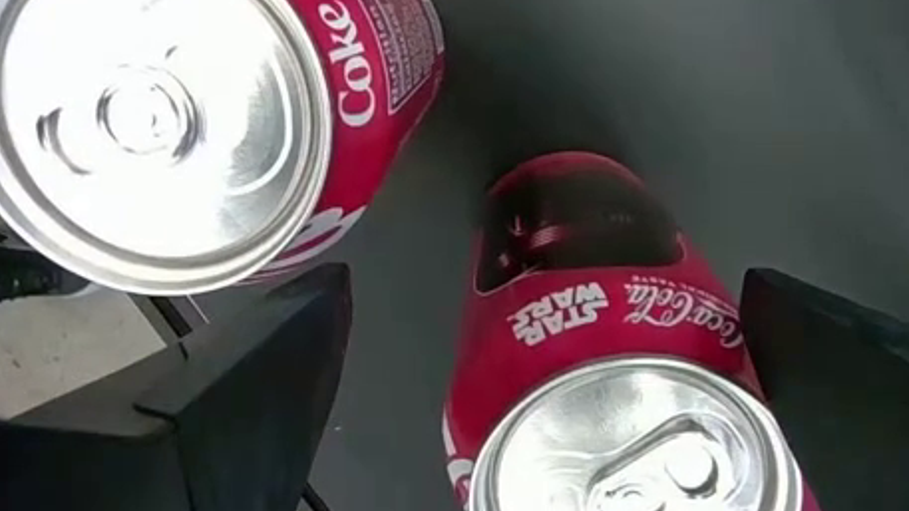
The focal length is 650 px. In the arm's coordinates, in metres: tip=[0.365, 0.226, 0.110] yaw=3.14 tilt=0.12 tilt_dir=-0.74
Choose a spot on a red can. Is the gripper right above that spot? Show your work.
Red can: pixel (625, 412)
Spot straight below the gripper: (548, 159)
Error right in the image: about 0.013 m
Error up in the image: about -0.018 m
Image right, in the arm's axes = (cos(yaw), sin(yaw)) = (cos(3.14), sin(3.14)) = (-1.000, 0.002)
Image up, in the arm's axes = (-sin(yaw), cos(yaw)) = (-0.002, -1.000)
Move = error right * image right + error up * image up = 0.013 * (-1.000, 0.002) + (-0.018) * (-0.002, -1.000) = (-0.013, 0.018) m
New position = tip + move = (0.365, 0.226) + (-0.013, 0.018) = (0.352, 0.244) m
Distance to move = sqrt((-0.013)^2 + 0.018^2) = 0.022 m
Lined up (within 0.02 m)? 0.022 >= 0.02, so no
